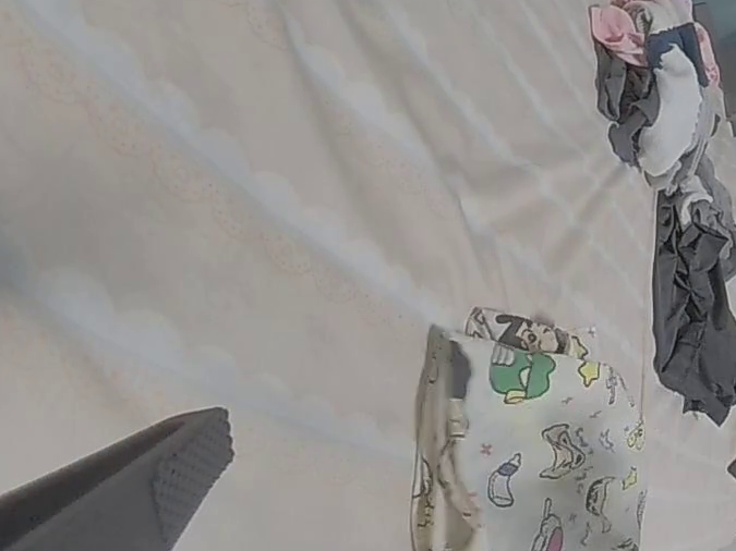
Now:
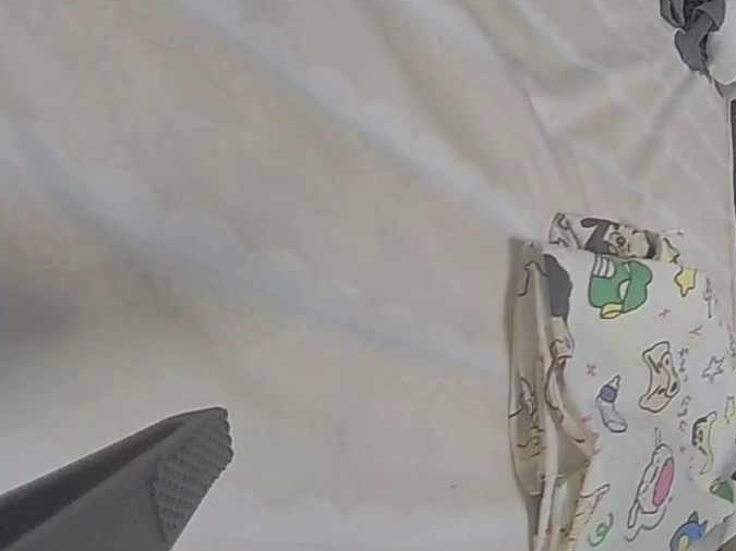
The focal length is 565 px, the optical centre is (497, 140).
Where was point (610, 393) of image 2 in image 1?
[509, 470]
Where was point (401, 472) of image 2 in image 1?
[312, 548]
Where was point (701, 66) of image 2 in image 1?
[632, 159]
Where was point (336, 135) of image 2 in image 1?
[276, 239]
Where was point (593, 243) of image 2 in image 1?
[506, 337]
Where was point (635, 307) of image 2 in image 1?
[538, 394]
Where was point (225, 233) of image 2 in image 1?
[169, 331]
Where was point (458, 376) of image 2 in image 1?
[370, 462]
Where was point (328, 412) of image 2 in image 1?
[250, 493]
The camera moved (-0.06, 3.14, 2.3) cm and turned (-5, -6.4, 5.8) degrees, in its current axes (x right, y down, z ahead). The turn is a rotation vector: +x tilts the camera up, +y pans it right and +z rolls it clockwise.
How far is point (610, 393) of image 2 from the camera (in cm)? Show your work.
Same point in image 1: (509, 470)
Lens distortion: too large to triangulate
Depth ≈ 29.3 cm
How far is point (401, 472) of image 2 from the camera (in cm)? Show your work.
Same point in image 1: (312, 548)
Lens distortion: too large to triangulate
Depth ≈ 20.0 cm
